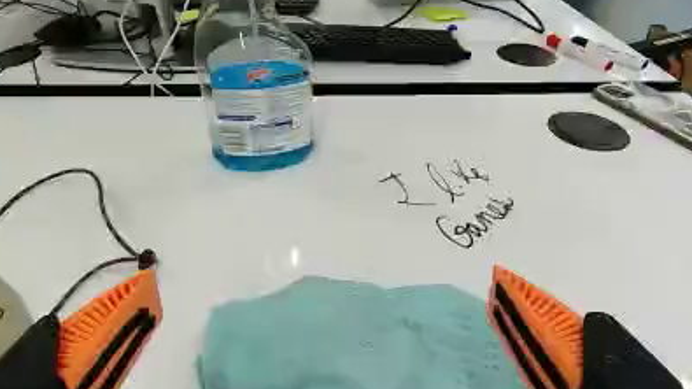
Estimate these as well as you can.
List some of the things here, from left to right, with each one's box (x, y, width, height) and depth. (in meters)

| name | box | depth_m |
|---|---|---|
| black keyboard | [289, 23, 182, 42] | 0.635 |
| yellow sticky note | [417, 5, 51, 18] | 0.817 |
| red white marker | [547, 33, 66, 39] | 0.650 |

